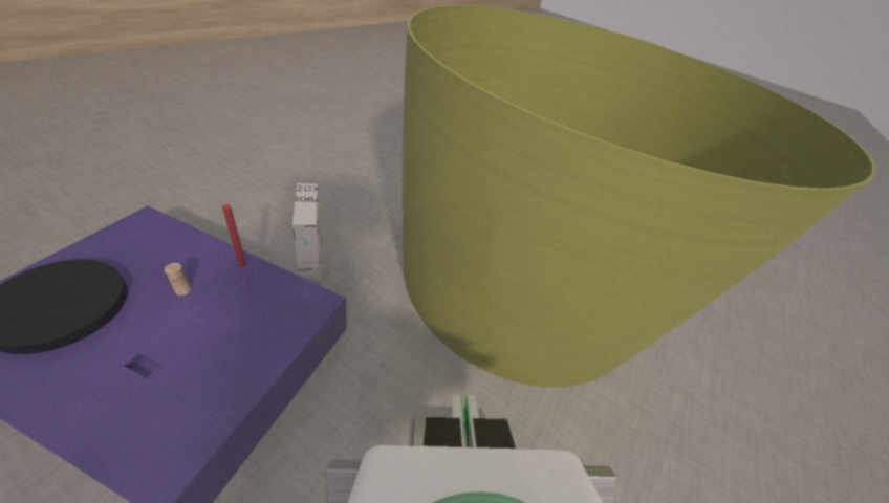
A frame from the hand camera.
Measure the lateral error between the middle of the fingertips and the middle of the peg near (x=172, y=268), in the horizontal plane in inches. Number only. 6.5
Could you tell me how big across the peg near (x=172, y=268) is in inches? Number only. 0.3
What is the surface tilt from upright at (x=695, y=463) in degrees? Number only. 90
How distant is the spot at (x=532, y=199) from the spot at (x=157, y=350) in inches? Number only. 7.4
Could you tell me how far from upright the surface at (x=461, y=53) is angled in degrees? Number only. 4
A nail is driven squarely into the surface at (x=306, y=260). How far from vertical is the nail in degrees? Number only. 90
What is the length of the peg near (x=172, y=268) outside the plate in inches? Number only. 0.7
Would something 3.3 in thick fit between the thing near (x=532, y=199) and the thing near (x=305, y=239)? No
